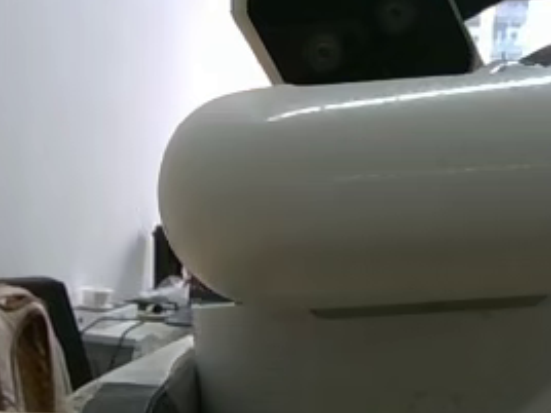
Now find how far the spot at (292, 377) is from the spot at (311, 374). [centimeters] 0.2
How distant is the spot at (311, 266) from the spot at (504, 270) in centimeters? 1.8
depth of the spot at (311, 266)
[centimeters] 7.5
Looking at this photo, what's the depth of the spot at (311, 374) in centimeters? 8.5
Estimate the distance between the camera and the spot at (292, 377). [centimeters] 8.6
